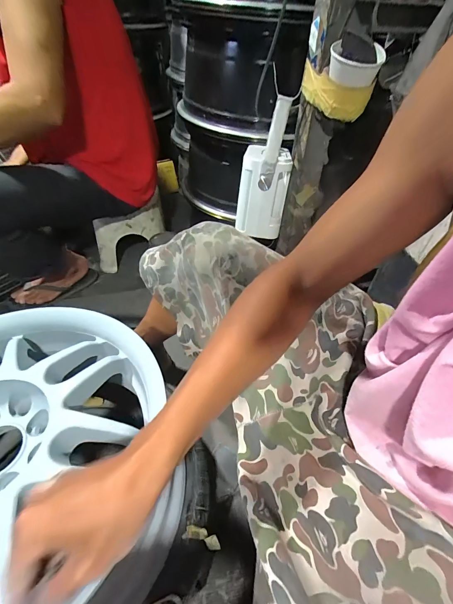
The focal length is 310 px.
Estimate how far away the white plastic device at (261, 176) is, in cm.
62.8
